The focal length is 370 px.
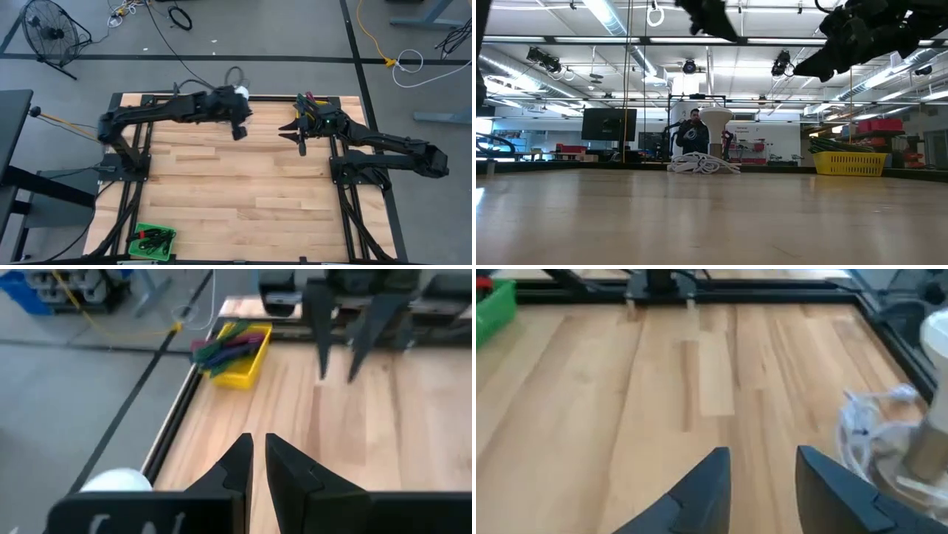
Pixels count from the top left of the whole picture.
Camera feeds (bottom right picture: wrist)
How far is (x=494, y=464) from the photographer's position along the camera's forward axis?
0.387 metres

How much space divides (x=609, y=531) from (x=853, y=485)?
29.3 cm

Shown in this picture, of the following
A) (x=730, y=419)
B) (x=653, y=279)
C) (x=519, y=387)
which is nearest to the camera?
(x=730, y=419)

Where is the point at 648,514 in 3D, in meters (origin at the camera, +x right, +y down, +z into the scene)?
(-0.011, 0.020, 0.065)

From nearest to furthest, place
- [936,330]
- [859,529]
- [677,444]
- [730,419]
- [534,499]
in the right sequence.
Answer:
[859,529]
[936,330]
[534,499]
[677,444]
[730,419]

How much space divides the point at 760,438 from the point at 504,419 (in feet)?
0.984

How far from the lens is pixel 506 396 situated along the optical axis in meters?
0.471

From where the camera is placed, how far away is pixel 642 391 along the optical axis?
1.571 ft

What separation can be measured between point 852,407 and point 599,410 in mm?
298

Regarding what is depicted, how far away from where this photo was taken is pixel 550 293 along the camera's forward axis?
0.672m

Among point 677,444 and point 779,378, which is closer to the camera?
point 677,444

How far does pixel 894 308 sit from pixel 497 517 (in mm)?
617

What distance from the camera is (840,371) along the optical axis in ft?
1.690

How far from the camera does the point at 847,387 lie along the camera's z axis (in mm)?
484

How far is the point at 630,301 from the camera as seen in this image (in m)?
0.653

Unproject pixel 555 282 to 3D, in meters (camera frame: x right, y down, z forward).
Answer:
(-0.295, -0.225, 0.705)

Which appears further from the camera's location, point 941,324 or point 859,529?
point 941,324

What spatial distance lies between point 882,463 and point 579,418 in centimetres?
33.9

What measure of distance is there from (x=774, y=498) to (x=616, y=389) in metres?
0.250

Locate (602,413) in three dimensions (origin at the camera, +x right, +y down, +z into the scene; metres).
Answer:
(-0.130, 0.014, 0.448)

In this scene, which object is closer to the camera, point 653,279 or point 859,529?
point 859,529

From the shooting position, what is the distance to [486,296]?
1.963ft

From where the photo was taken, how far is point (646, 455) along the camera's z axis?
394 millimetres
